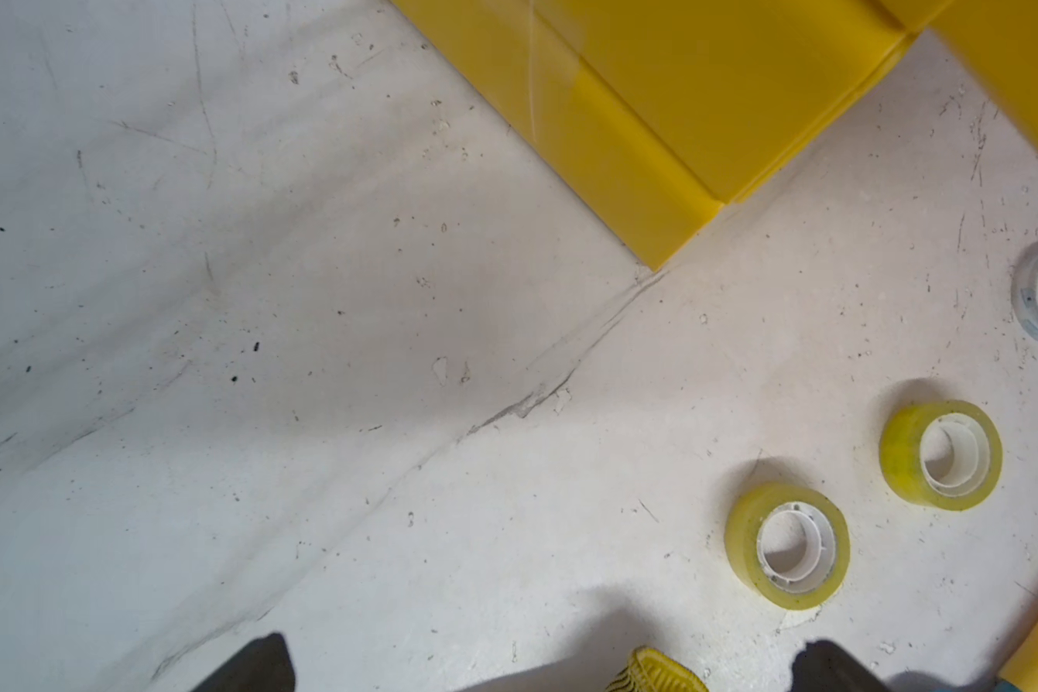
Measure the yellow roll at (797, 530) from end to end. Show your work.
True size ≈ 4.8 cm
Endpoints: (755, 590), (822, 495)
Apparent size = √((822 − 755)² + (590 − 495)²) = 116 px
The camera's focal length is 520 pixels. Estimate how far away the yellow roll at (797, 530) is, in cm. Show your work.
Depth = focal length × true size ÷ apparent size = 520 × 4.8 ÷ 116 = 21.5 cm
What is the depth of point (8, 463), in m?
0.213
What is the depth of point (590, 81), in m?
0.170
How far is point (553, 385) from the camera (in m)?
0.238
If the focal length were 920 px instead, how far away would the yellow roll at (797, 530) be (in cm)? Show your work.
Depth = focal length × true size ÷ apparent size = 920 × 4.8 ÷ 116 = 38.1 cm
